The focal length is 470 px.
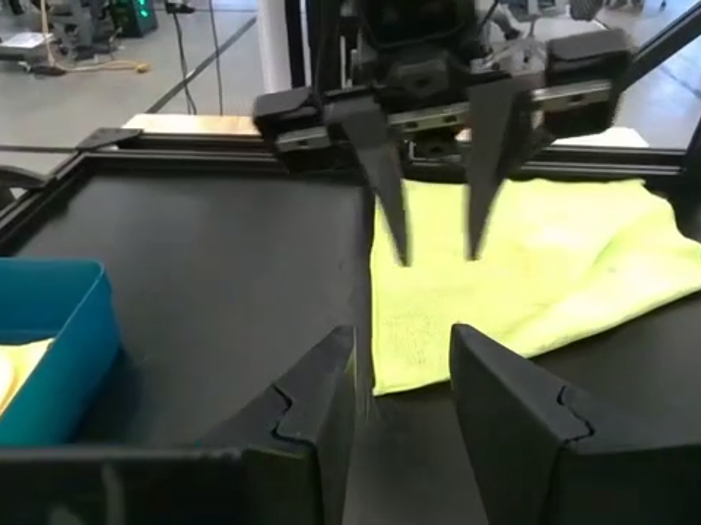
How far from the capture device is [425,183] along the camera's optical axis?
0.539 m

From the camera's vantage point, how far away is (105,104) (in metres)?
3.181

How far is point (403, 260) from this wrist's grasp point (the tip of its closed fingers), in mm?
117

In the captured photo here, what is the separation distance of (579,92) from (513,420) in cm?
19.7

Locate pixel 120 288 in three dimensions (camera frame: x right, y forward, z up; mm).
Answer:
(-199, 412, -22)

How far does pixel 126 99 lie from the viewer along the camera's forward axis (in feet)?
10.580

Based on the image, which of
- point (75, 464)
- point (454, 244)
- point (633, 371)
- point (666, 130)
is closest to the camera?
point (75, 464)

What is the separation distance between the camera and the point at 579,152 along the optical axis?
1.875 feet

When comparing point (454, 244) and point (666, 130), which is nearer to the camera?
point (454, 244)

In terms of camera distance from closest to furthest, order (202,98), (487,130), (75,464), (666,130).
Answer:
(75,464)
(487,130)
(666,130)
(202,98)

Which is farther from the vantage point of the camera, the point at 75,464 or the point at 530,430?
the point at 530,430

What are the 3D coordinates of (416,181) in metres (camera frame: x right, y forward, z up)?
(0.077, 0.547, 0.094)

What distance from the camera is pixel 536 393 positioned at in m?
0.071

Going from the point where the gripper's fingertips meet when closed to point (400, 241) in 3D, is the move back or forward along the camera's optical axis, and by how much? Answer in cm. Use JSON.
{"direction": "forward", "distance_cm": 11.3}

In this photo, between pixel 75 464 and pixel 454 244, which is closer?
pixel 75 464

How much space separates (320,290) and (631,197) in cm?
34.7

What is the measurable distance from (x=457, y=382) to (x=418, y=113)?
0.580ft

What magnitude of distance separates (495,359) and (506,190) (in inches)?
18.24

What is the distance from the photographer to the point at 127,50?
4.136 metres

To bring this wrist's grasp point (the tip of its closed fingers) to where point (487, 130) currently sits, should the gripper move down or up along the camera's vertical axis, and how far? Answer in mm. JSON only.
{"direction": "up", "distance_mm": 81}

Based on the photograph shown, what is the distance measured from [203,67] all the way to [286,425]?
4060mm

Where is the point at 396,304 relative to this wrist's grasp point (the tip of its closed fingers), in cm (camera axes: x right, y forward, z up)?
(2.5, 27.4, -1.4)

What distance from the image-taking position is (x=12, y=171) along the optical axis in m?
0.517

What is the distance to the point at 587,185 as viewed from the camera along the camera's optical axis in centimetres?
52.4

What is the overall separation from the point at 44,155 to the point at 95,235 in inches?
103.24

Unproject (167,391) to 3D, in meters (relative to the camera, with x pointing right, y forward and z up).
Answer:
(-0.126, 0.326, -0.089)

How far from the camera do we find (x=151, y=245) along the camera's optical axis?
46.1 centimetres
